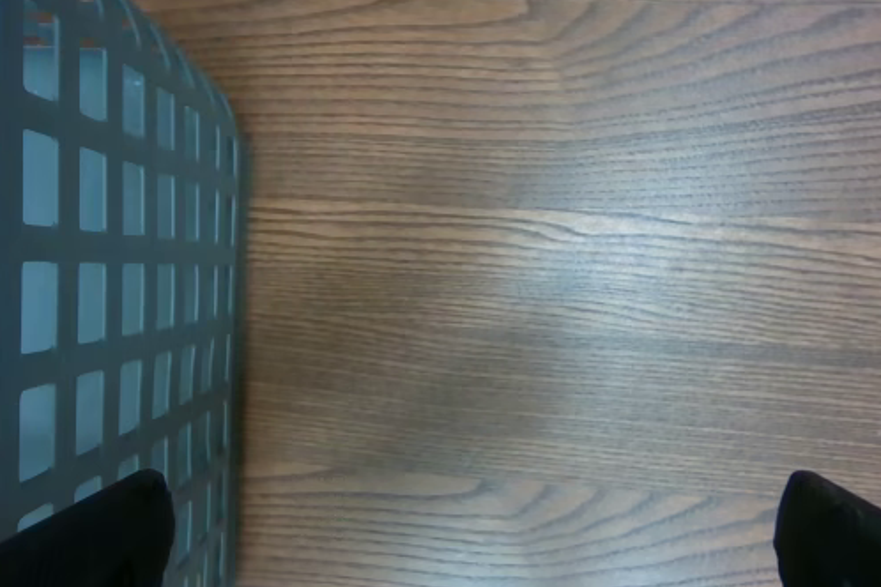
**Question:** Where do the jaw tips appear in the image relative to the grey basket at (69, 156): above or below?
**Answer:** below

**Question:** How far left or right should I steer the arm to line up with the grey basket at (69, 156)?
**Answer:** 13.1 centimetres left

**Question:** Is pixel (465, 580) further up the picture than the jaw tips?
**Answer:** no

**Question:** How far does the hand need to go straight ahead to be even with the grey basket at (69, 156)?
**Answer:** 12.1 centimetres

